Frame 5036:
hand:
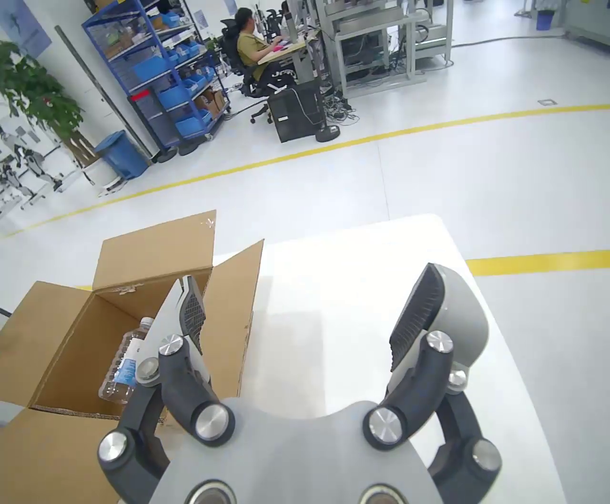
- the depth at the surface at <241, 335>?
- 261 mm.
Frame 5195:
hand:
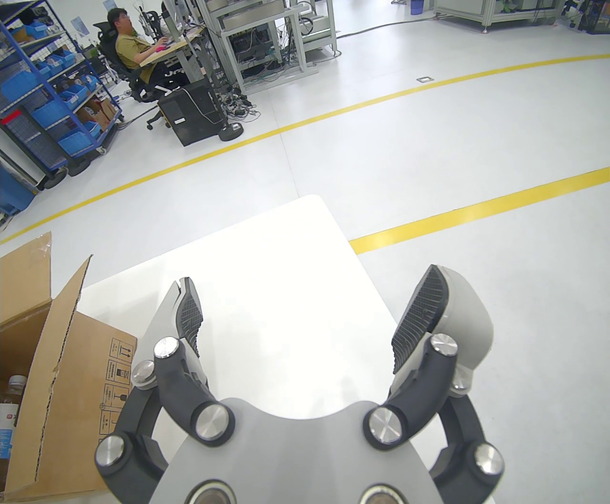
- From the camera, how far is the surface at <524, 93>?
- 1666 mm.
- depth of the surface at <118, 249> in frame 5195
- 1549 mm.
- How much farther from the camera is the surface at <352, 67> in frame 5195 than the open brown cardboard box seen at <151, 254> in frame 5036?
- 2146 mm.
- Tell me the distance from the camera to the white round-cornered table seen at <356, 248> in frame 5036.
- 529 mm.
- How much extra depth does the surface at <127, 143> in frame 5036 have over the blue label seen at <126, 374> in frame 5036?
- 2348 mm.
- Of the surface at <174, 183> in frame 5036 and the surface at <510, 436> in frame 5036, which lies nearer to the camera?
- The surface at <510, 436> in frame 5036.
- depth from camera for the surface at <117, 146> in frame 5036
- 2694 mm.
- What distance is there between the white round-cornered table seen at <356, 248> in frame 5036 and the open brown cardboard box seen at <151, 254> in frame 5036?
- 427 mm.
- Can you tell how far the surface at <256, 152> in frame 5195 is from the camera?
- 1911 mm.
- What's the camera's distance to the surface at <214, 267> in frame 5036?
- 391 mm.
